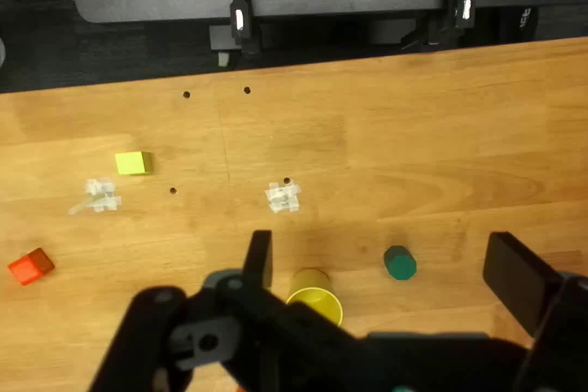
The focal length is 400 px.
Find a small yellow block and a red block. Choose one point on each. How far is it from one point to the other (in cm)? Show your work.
Small yellow block: at (134, 164), depth ≈ 52.0 cm
Red block: at (32, 265), depth ≈ 55.3 cm
Difference in the image plane ≈ 20.6 cm
Depth difference = 55.3 - 52.0 = 3.3 cm
Total distance = sqrt(difference in the image plane^2 + depth difference^2) = sqrt(20.6^2 + 3.3^2) = 20.9 cm
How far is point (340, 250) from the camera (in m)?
0.584
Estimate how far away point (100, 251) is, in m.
0.580
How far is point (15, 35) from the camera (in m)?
1.186
